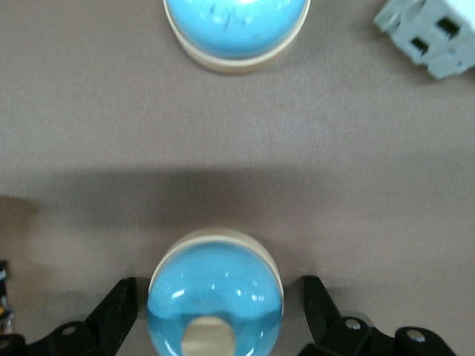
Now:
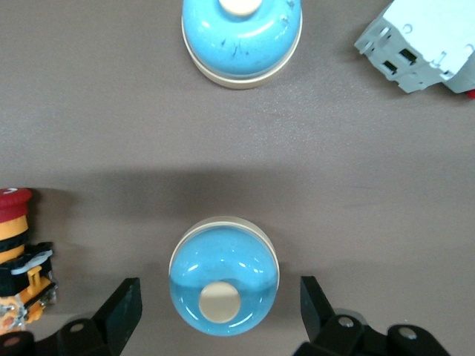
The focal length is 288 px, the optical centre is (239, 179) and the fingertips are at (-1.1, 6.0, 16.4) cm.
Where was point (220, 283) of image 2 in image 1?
[209, 318]
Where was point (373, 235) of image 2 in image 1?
[397, 251]
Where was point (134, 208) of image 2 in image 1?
[107, 219]
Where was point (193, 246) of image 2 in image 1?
[177, 267]
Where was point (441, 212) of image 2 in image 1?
out of view
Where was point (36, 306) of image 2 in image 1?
out of view
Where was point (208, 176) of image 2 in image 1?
[197, 180]
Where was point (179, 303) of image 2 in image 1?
[157, 339]
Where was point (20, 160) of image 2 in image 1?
out of view
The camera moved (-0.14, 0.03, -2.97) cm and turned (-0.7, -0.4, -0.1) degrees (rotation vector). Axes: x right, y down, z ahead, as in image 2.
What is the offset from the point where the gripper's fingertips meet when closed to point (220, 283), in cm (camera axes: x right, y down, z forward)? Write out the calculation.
Same point in image 1: (209, 318)
Lens distortion: small
With the camera's turn undone = (209, 318) rotated by (0.7, 0.4, 0.1) degrees = (211, 314)
Disparity in y = 314 - 283 = 31 px
Pixels from centre = 314 - 179 = 135 px
Depth = (focal length · move down - pixels from centre · move ahead) / disparity = (288 · 0.03 - 135 · (-2.97)) / 31 = (8.64 - (-400.95)) / 31 = 409.59 / 31 = 13.2 cm
Right of the camera = (x - centre x) · depth / focal length = (220 - 239) · 13.2 / 288 = -0.9 cm
Down from the camera = (y - centre y) · depth / focal length = (283 - 179) · 13.2 / 288 = 4.8 cm
Offset = (right, down, depth) - fingertips = (-0.9, 4.8, 13.2) - (-1.1, 6.0, 16.4) = (0.2, -1.2, -3.2) cm
Would the fingertips close on that exact spot? maybe
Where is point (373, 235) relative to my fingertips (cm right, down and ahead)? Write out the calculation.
Same point in image 1: (397, 251)
Lens distortion: small
With the camera's turn undone = (397, 251) rotated by (0.7, 0.4, 0.1) degrees = (399, 248)
Disparity in x = 399 - 373 = 26 px
Pixels from centre = 399 - 239 = 160 px
Depth = (focal length · move right - pixels from centre · move ahead) / disparity = (288 · (-0.14) - 160 · (-2.97)) / 26 = (-40.32 - (-475.2)) / 26 = 434.88 / 26 = 16.7 cm
Right of the camera = (x - centre x) · depth / focal length = (373 - 239) · 16.7 / 288 = 7.8 cm
Down from the camera = (y - centre y) · depth / focal length = (235 - 179) · 16.7 / 288 = 3.2 cm
Offset = (right, down, depth) - fingertips = (7.8, 3.2, 16.7) - (-1.1, 6.0, 16.4) = (8.9, -2.8, 0.3) cm
Would the fingertips close on that exact spot? no
